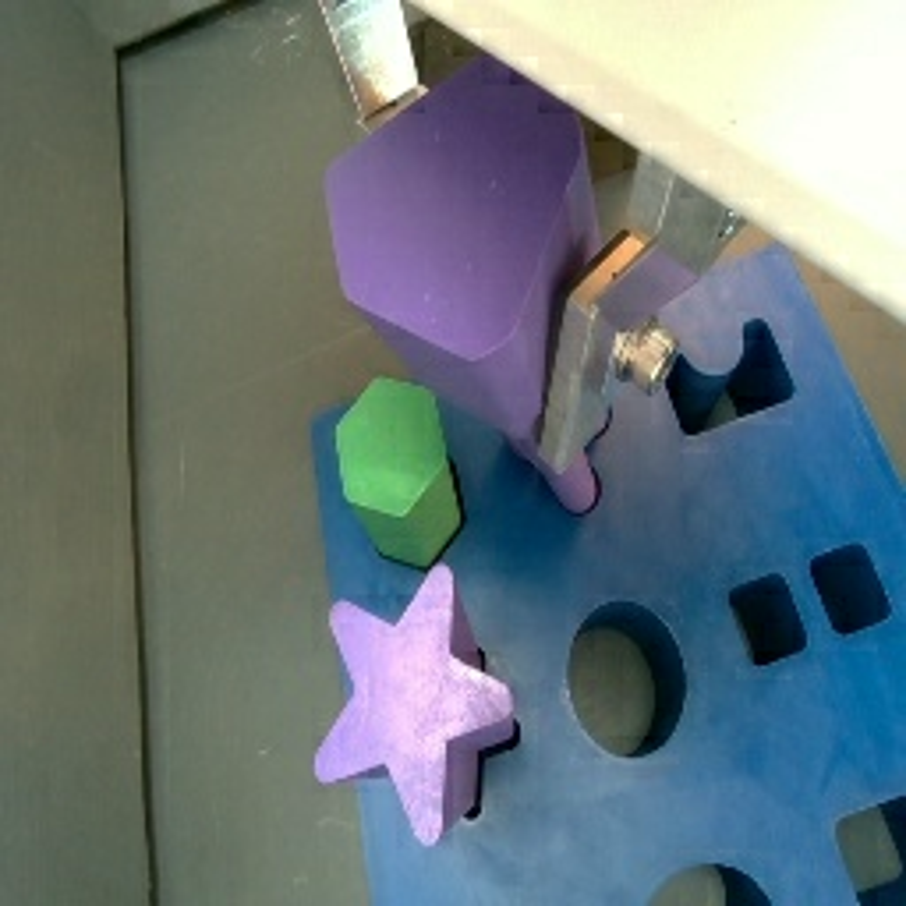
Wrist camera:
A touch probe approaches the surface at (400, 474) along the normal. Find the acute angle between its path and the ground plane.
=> 90 degrees
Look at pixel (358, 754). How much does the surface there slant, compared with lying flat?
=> 1 degree
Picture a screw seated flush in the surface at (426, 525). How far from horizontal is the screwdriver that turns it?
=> 1 degree
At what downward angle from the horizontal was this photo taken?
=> 66 degrees
